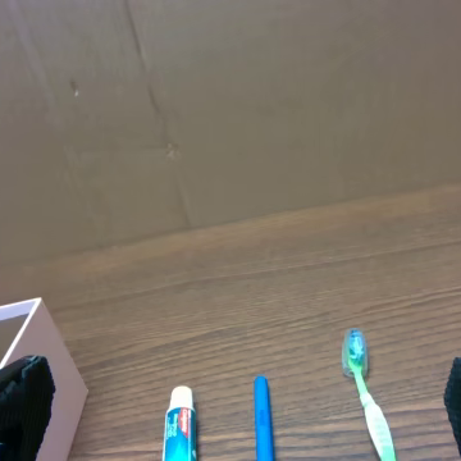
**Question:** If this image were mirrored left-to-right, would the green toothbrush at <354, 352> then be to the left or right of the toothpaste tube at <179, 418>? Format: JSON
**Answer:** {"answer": "left"}

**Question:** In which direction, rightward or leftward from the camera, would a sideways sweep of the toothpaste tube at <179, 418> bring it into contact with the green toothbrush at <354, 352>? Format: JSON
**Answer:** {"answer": "rightward"}

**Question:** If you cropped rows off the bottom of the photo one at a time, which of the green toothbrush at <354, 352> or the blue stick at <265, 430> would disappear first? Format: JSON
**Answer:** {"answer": "the blue stick"}

